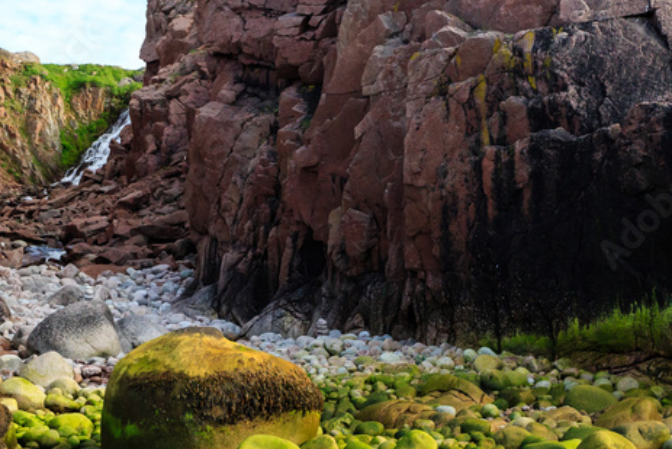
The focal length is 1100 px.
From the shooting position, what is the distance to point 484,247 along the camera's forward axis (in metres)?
22.2

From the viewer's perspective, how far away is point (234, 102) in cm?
3783

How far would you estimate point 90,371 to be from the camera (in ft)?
76.1

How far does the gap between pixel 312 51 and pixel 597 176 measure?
15991 mm

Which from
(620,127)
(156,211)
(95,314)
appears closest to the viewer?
(620,127)

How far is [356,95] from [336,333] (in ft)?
23.0

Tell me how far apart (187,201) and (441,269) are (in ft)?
57.1

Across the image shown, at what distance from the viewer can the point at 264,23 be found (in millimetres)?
37316

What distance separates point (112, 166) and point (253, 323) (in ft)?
77.1

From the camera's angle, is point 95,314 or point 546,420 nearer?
point 546,420

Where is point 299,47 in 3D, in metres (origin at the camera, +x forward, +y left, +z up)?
(34.78, 1.15, 5.64)

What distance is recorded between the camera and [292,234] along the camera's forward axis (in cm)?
3090

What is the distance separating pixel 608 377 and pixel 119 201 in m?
28.1

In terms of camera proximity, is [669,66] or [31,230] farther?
[31,230]

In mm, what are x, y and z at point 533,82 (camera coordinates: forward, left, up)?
(22157, -3993, 2881)

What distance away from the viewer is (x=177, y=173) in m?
43.6

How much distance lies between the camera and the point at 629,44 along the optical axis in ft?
71.0

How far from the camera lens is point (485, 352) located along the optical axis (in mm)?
20778

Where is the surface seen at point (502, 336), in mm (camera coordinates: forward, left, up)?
(21863, -3291, -2193)

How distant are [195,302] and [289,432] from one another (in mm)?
17606

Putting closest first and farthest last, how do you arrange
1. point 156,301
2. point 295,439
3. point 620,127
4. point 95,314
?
point 295,439 < point 620,127 < point 95,314 < point 156,301

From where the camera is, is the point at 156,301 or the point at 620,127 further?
the point at 156,301

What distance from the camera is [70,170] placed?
59501 millimetres
